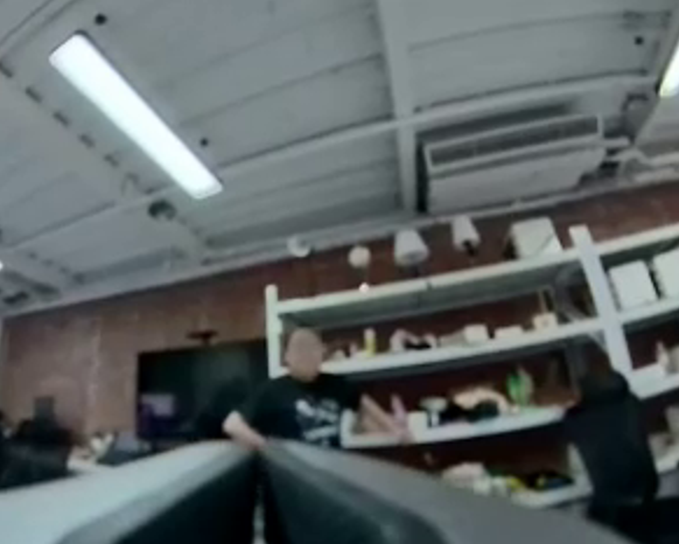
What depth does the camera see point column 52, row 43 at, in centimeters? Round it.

120 cm from the camera.

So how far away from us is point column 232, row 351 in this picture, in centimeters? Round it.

Approximately 236 cm.

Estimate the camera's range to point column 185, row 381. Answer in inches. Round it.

92 in or so.

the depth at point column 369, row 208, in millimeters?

Around 3224 mm.

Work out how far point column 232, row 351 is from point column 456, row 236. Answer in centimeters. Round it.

Somewhere around 170 cm.

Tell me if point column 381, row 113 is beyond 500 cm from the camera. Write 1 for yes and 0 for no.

0

